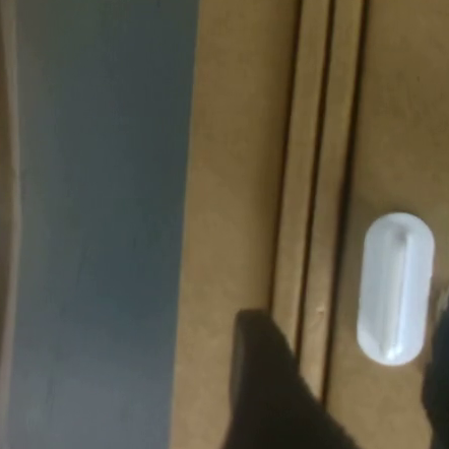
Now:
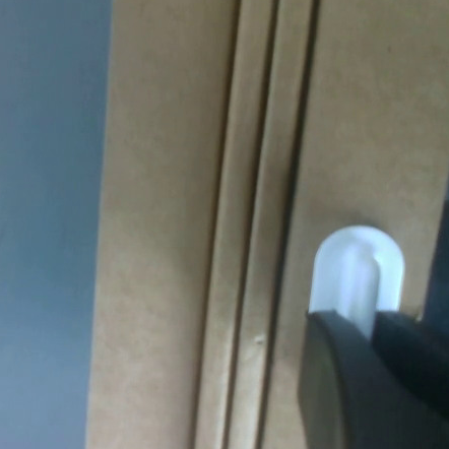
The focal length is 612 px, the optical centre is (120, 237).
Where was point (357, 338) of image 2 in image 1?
on the gripper
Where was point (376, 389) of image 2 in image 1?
on the gripper
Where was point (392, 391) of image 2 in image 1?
on the gripper
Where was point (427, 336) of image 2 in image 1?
on the gripper
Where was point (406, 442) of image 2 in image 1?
on the gripper
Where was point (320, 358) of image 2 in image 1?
on the gripper
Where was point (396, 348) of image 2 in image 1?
on the gripper
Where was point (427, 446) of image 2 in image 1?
on the gripper
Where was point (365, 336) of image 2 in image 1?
on the gripper
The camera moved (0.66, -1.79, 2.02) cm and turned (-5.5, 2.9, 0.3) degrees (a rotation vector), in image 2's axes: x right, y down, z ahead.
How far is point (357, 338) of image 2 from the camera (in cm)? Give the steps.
Same point in image 1: it moves with the camera, so can't triangulate
Depth by eye ≈ 9.8 cm
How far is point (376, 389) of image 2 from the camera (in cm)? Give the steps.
Same point in image 1: it moves with the camera, so can't triangulate
Depth by eye ≈ 8.3 cm
